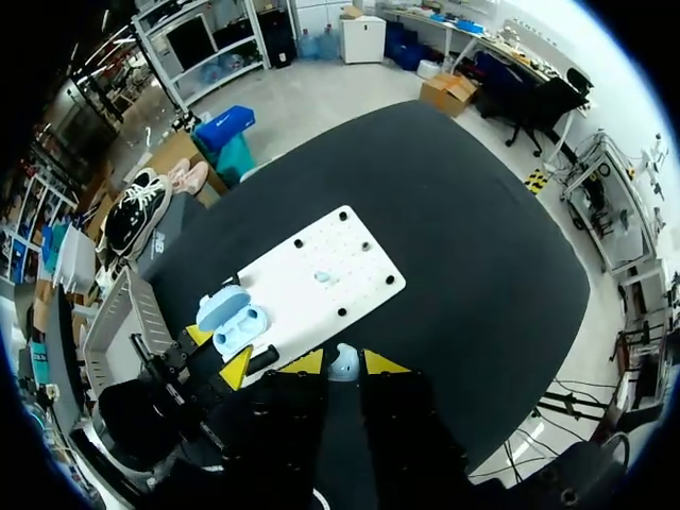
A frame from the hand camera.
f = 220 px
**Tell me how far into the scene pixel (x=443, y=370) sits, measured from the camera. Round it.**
28 centimeters

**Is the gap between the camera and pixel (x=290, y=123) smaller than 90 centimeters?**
no

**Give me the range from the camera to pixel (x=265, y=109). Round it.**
158 centimeters

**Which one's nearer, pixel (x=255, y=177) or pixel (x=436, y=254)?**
pixel (x=436, y=254)

